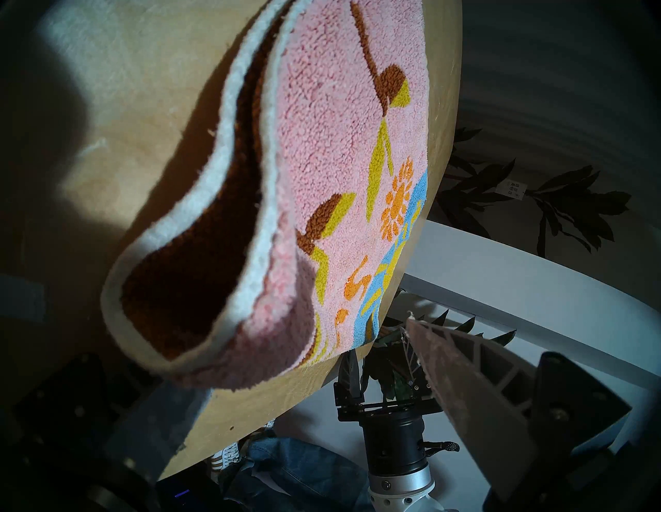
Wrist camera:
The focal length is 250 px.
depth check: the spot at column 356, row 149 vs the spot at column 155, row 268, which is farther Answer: the spot at column 356, row 149
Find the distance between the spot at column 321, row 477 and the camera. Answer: 775 mm
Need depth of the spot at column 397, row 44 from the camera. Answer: 139 mm
